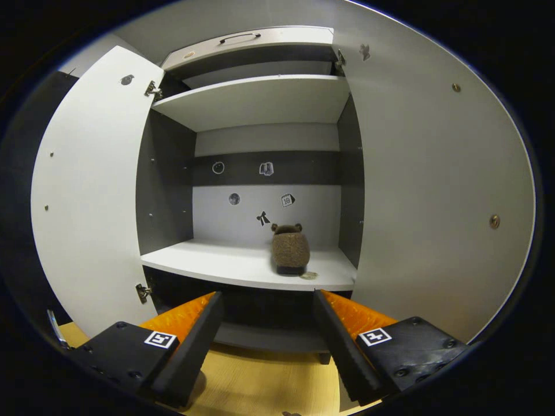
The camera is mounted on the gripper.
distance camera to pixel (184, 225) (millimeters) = 545
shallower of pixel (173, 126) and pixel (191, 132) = pixel (173, 126)
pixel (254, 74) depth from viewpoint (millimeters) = 445
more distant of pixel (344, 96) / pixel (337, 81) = pixel (344, 96)
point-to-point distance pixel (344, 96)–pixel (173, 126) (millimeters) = 493
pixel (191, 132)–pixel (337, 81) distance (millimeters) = 508
